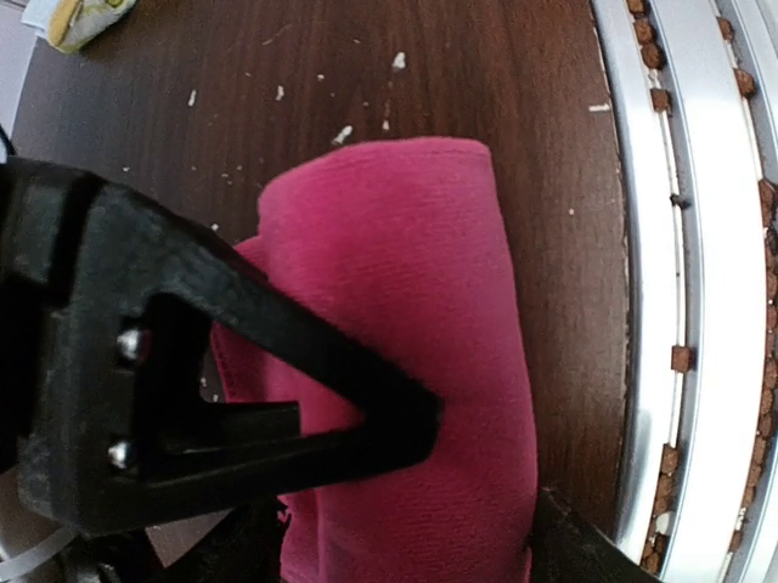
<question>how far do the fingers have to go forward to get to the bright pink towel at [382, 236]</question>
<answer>0.9 in.</answer>
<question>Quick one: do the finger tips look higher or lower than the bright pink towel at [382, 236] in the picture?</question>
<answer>Lower.</answer>
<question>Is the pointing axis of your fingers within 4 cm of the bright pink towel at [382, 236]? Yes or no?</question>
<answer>No.</answer>
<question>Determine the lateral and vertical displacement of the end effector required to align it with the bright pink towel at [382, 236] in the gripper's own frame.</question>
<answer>Left 0.2 in, then up 2.5 in.</answer>
